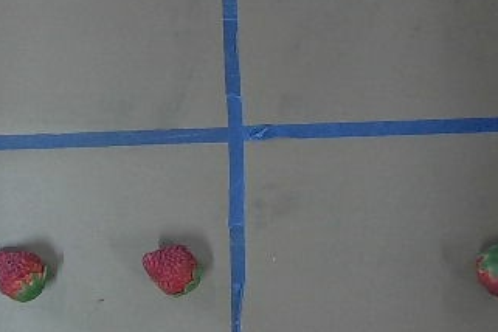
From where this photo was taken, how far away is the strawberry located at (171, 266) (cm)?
45.4 centimeters

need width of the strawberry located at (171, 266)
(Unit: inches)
1.2 inches

